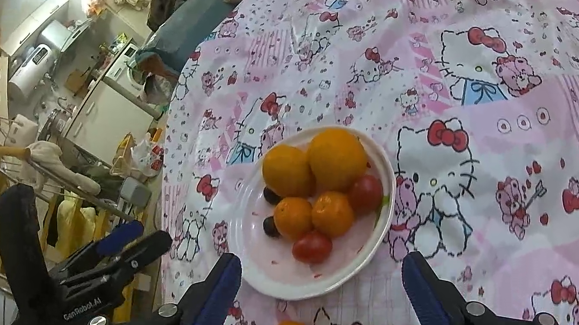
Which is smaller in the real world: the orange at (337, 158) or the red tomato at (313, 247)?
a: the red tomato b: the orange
a
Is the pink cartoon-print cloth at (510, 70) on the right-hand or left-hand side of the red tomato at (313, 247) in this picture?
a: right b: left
a
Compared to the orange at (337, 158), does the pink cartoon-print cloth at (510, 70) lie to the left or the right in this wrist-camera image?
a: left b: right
b
